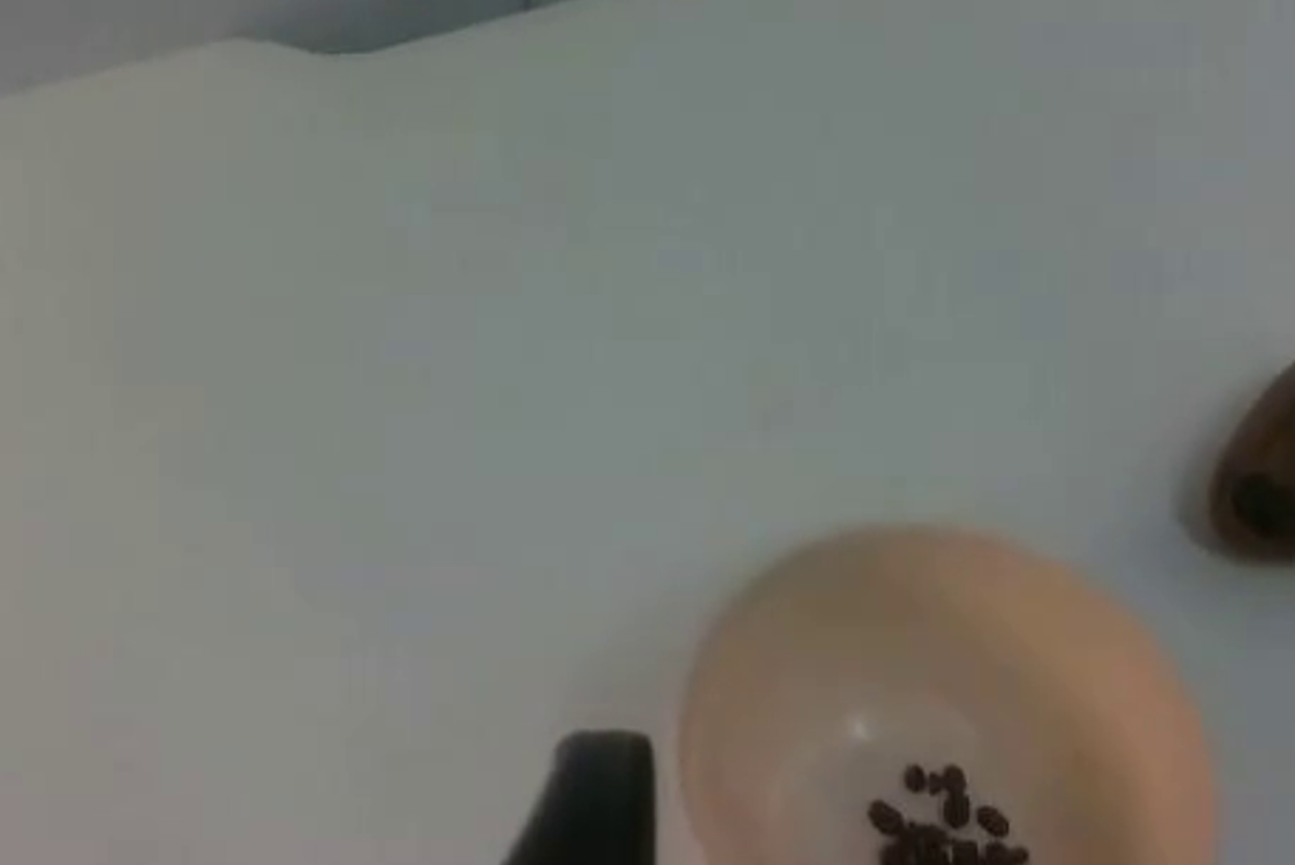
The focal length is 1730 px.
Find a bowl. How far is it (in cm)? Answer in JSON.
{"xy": [899, 650], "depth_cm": 53.0}
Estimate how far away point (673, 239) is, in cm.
65.6
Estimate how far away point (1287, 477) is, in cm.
58.7
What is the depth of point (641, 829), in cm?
10.1
